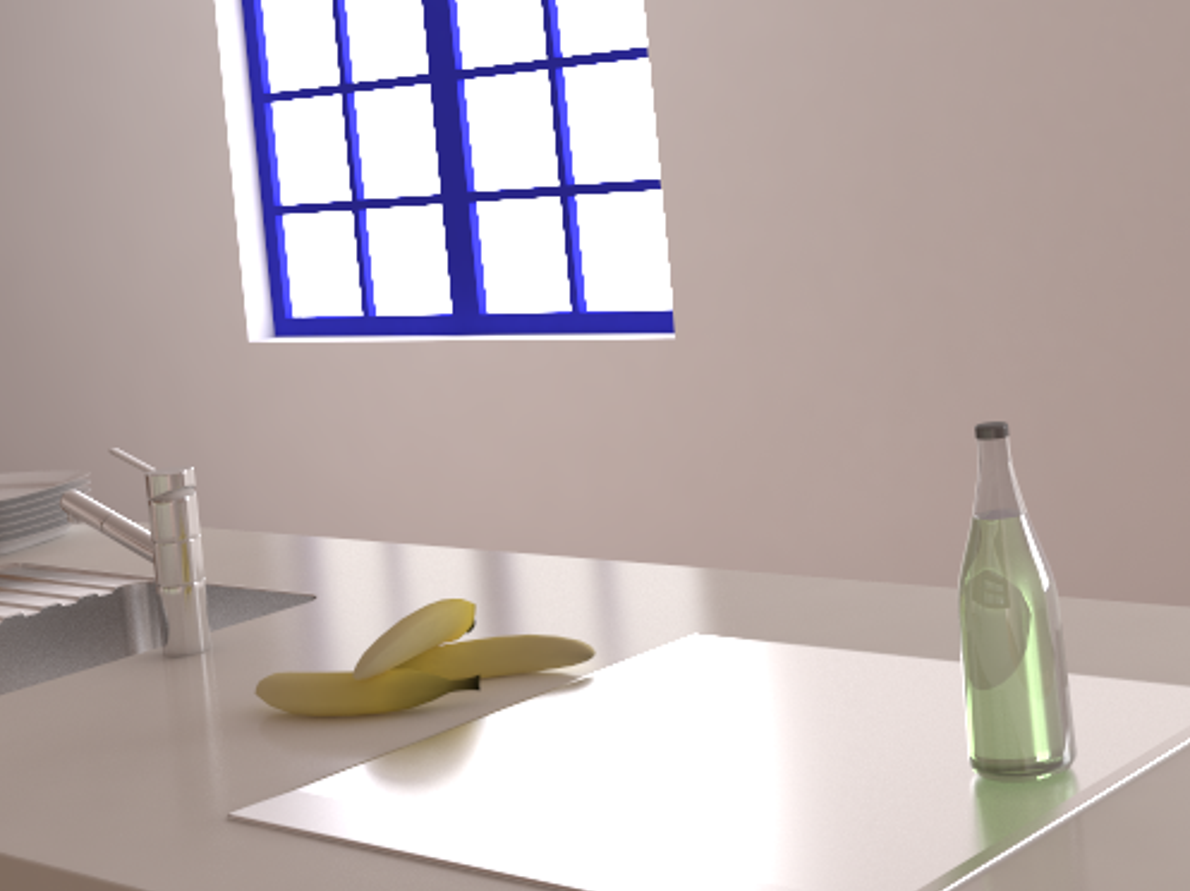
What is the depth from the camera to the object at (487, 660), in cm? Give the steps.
Edges: (404, 664), (593, 649)
Real size across the line of sight: about 16.0 cm
Size in the image = sqrt((593 - 404)^2 + (664 - 649)^2) = 190 px
Focal length: about 2120 px
Distance = focal length * real size / size in the image = 2120 * 16.0 / 190 = 178.5 cm
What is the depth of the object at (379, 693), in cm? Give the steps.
Edges: (257, 695), (473, 689)
Real size across the line of sight: about 17.6 cm
Size in the image = sqrt((473 - 257)^2 + (695 - 689)^2) = 216 px
Distance = focal length * real size / size in the image = 2120 * 17.6 / 216 = 172.7 cm
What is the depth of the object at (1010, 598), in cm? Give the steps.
Edges: (998, 421), (1021, 776)
Real size across the line of sight: about 23.5 cm
Size in the image = sqrt((1021 - 998)^2 + (776 - 421)^2) = 356 px
Distance = focal length * real size / size in the image = 2120 * 23.5 / 356 = 139.9 cm
